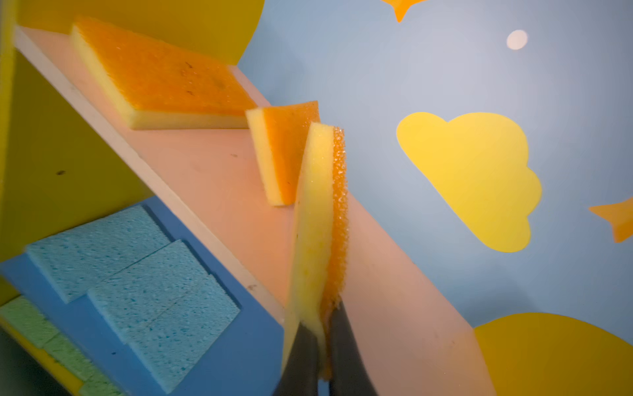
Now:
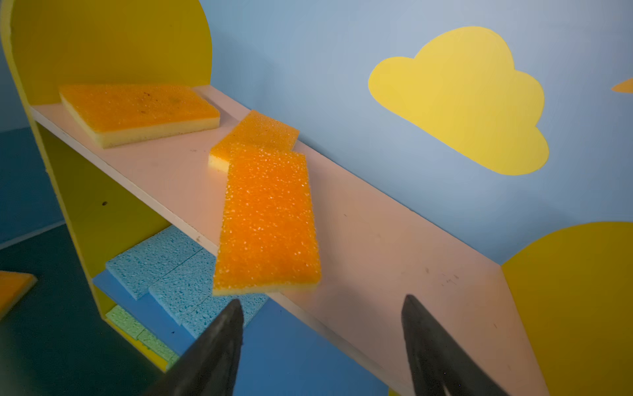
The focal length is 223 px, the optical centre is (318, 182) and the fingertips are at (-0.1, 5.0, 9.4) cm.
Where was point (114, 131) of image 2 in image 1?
[156, 111]
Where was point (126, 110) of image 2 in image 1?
[168, 84]
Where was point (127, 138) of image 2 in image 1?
[164, 122]
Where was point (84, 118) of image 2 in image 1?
[116, 80]
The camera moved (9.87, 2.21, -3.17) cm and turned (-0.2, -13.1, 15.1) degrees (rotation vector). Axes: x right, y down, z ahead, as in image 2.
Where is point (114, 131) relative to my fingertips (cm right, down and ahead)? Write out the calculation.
Match in image 1: (156, 111)
Lens distortion: small
Without the rotation = (156, 111) rotated by (0.2, 13.1, -15.1) degrees = (213, 152)
Disparity in x = 213 − 114 = 99 px
Pixels from centre = 213 − 318 = -105 px
Depth = (focal length × move right − pixels from centre × move ahead) / disparity = (223 × 9.87 − (-105) × (-3.17)) / 99 = (2201.01 − 332.85) / 99 = 1868.16 / 99 = 18.9 cm
Right of the camera ≈ -17.5 cm
Down from the camera ≈ -4.0 cm
Offset = (right, down, depth) − fingertips = (-17.5, -4.0, 18.9) − (-0.1, 5.0, 9.4) = (-17.4, -9.0, 9.5) cm
Between the fingers? no
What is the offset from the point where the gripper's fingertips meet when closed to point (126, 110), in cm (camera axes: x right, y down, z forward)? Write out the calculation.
Match in image 1: (168, 84)
Lens distortion: small
Without the rotation = (168, 84) rotated by (0.2, 13.1, -15.1) degrees = (216, 126)
Disparity in x = 216 − 126 = 90 px
Pixels from centre = 216 − 318 = -102 px
Depth = (focal length × move right − pixels from centre × move ahead) / disparity = (223 × 9.87 − (-102) × (-3.17)) / 90 = (2201.01 − 323.34) / 90 = 1877.67 / 90 = 20.9 cm
Right of the camera ≈ -18.2 cm
Down from the camera ≈ -6.2 cm
Offset = (right, down, depth) − fingertips = (-18.2, -6.2, 20.9) − (-0.1, 5.0, 9.4) = (-18.1, -11.2, 11.5) cm
Between the fingers? no
